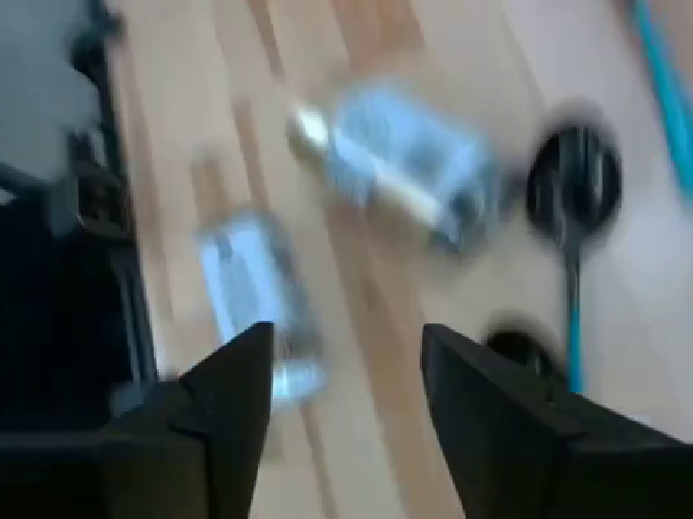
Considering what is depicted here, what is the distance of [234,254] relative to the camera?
256mm

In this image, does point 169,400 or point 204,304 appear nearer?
point 169,400

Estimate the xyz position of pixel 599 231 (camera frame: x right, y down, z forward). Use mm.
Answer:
(120, -13, 234)

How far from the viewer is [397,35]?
0.971ft

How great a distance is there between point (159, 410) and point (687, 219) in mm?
253

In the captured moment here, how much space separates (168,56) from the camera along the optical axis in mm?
356

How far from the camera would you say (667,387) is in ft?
0.732

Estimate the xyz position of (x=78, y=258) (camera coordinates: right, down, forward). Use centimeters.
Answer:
(-19.3, -0.1, 32.1)

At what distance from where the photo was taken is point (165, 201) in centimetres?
33.1

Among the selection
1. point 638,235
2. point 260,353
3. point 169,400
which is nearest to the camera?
point 169,400

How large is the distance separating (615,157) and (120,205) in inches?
11.97

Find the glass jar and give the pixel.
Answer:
(254, 289)

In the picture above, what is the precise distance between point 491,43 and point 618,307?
159 millimetres

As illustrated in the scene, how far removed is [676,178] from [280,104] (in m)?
0.225

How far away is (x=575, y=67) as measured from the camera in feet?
0.851

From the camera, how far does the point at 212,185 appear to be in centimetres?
32.0

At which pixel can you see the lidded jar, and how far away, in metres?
(399, 159), 0.219 metres

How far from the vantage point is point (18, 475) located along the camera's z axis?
0.033m

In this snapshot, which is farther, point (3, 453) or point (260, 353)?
point (260, 353)
